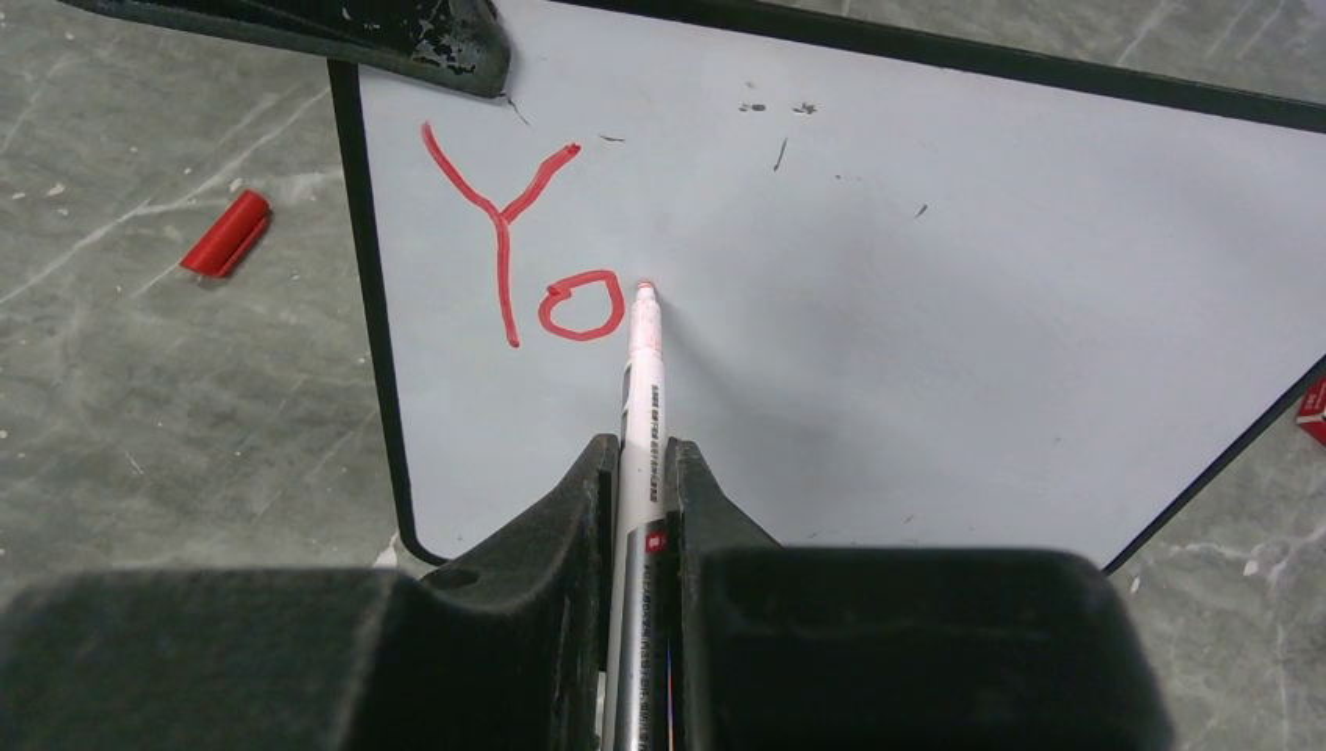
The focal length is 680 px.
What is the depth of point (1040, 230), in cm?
18.2
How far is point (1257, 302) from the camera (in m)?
0.203
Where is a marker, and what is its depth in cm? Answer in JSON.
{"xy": [637, 645], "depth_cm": 10.8}
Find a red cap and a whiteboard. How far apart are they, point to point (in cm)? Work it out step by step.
Red cap: pixel (236, 230), depth ≈ 28.5 cm
Whiteboard: pixel (987, 269), depth ≈ 19.0 cm
Difference across the image ≈ 27.5 cm
Depth difference = 28.5 − 19.0 = 9.5 cm
Distance = √(difference across the image² + depth difference²) = √(27.5² + 9.5²) = 29.1 cm
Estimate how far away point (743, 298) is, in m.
0.192
